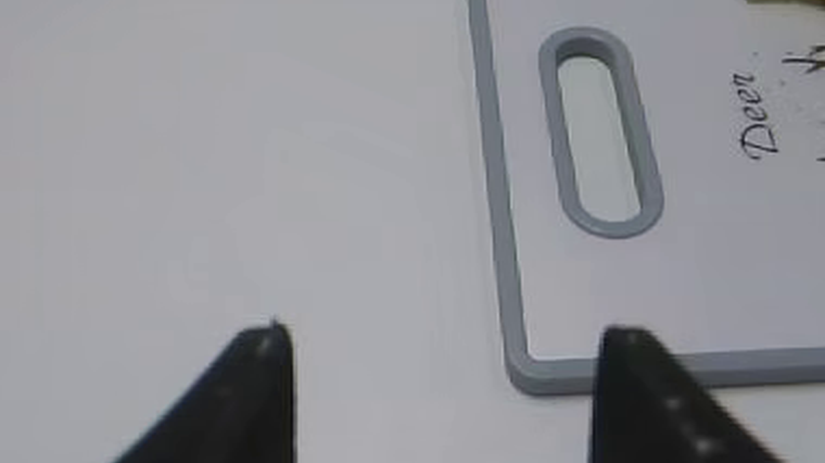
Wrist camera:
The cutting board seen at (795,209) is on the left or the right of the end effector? From what I can see, right.
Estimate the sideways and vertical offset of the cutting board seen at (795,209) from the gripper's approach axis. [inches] It's 5.5 inches to the right and 4.0 inches down.
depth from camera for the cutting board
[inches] It's roughly 16.2 inches from the lens.
